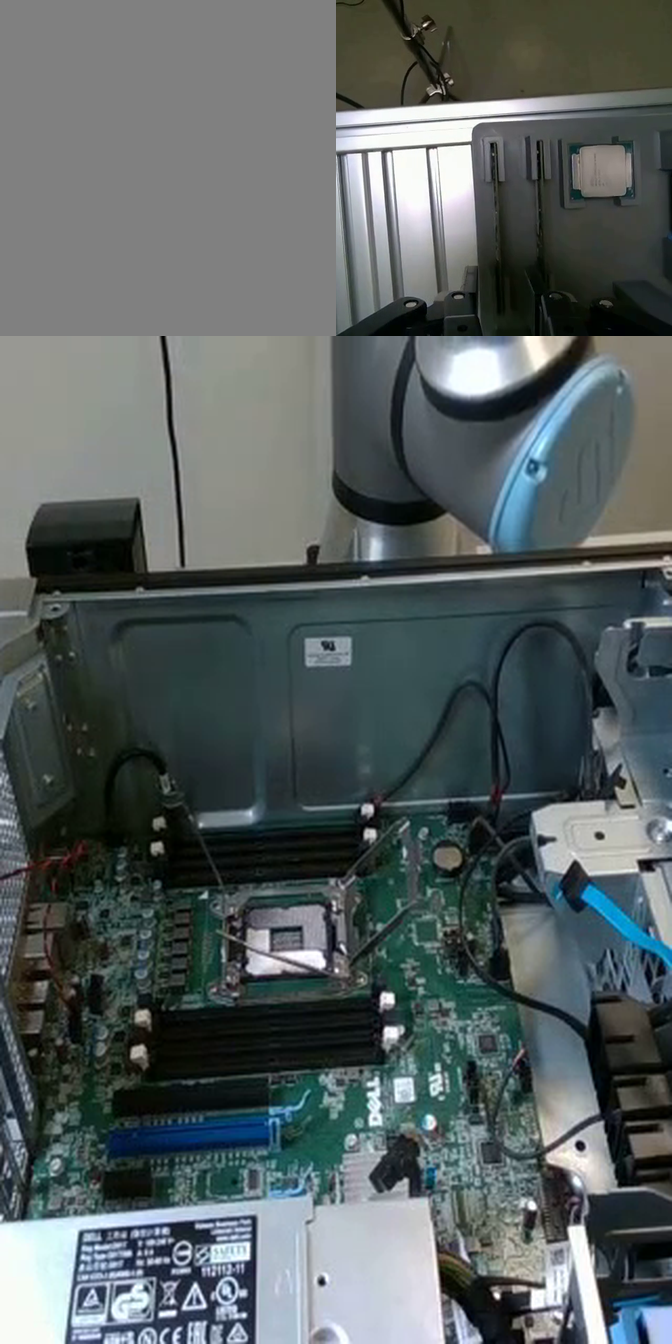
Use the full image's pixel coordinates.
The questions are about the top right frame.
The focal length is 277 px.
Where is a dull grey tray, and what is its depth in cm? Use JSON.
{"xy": [591, 246], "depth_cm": 23.7}
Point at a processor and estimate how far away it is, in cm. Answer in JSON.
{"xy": [603, 170], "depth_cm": 22.3}
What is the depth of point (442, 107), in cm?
24.2
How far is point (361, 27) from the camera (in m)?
1.081
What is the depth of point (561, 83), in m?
1.102
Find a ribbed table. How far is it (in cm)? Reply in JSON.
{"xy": [414, 202], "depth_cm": 24.5}
